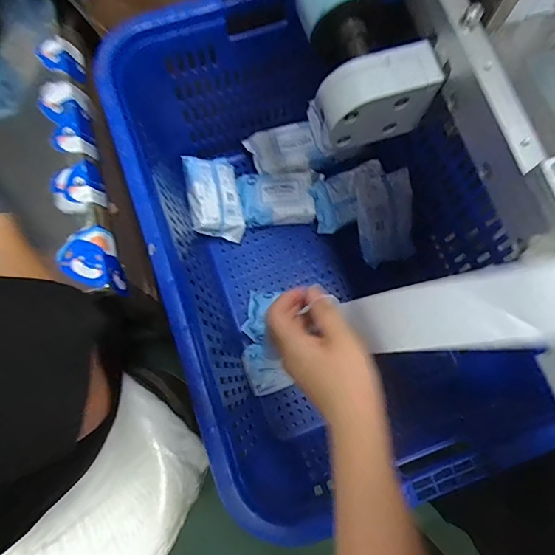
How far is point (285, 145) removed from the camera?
34.72 inches

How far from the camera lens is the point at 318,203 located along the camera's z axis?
0.856m

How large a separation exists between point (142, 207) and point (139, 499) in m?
0.422

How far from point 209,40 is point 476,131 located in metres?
0.476

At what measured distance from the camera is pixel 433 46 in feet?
1.222

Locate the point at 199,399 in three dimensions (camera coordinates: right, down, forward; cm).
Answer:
(-9.0, 14.1, 49.9)

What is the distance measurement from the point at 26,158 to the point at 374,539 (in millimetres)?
603

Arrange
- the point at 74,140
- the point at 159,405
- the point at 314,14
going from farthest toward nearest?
the point at 159,405 > the point at 74,140 > the point at 314,14

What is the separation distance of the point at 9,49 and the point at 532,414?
0.808 meters

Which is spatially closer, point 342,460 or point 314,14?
point 342,460

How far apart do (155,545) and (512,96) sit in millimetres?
684

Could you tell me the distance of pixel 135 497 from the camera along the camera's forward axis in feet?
2.064

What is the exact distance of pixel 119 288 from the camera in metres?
0.546

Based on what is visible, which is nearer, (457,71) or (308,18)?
(457,71)

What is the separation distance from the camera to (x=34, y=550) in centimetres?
59.9

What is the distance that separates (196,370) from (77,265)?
0.193m

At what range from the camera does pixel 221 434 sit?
497 mm

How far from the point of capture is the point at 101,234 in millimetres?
541

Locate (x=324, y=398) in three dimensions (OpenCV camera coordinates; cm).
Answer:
(3.7, 9.6, 34.0)

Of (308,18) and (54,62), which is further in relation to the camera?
(54,62)

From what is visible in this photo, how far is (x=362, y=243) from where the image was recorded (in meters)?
0.846

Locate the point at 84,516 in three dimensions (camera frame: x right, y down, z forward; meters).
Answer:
(-0.277, 0.343, 0.619)

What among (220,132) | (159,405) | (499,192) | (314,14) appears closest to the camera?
(499,192)
